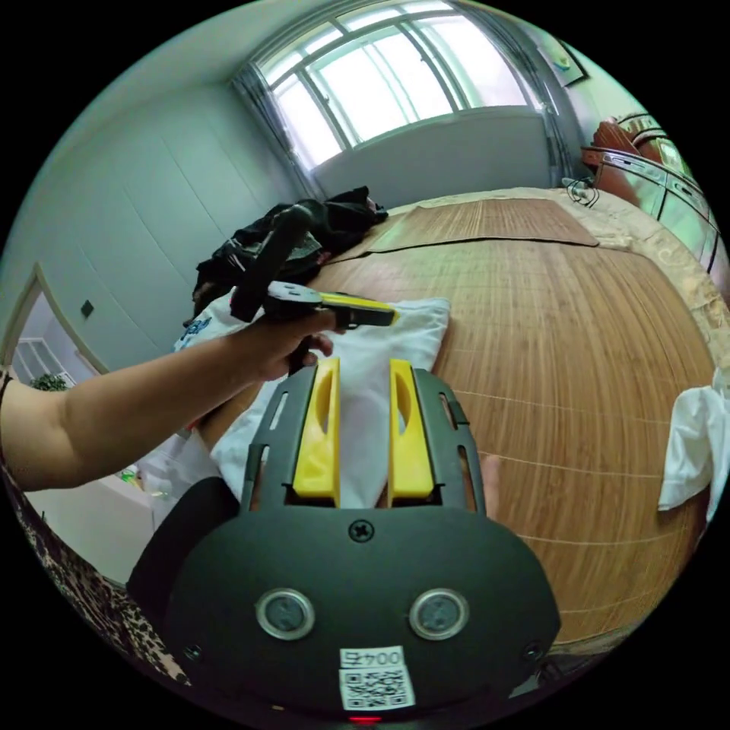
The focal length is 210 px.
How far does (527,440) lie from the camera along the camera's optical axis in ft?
0.564

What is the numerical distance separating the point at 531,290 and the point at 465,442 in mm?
379

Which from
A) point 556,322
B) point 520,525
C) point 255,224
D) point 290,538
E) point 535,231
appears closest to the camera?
point 290,538

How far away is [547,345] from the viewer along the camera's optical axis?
0.736ft

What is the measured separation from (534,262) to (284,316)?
0.501m

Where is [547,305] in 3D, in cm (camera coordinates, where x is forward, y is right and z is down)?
(26.3, 29.2, -10.7)

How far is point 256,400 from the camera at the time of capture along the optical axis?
36.2 centimetres

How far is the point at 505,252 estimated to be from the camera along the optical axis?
400mm

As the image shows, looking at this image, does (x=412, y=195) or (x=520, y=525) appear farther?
(x=412, y=195)

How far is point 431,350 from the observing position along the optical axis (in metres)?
0.277

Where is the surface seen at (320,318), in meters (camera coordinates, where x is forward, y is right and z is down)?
(0.213, -0.050, -0.054)

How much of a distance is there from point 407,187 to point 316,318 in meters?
2.166

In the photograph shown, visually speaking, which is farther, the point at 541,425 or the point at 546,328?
the point at 546,328

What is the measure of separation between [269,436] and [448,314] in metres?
0.312

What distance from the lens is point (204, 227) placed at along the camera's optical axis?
131.8 centimetres

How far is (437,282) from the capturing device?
16.44 inches

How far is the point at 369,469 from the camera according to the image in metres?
0.207

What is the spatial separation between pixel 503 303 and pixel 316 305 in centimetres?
30.0

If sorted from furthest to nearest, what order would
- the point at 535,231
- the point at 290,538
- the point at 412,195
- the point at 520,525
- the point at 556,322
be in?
the point at 412,195 → the point at 535,231 → the point at 556,322 → the point at 520,525 → the point at 290,538

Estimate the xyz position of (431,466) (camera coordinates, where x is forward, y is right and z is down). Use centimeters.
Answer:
(6.7, 2.2, 3.3)

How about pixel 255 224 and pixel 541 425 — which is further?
pixel 255 224

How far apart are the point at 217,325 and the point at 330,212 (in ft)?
2.586

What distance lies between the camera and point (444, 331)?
0.300 m
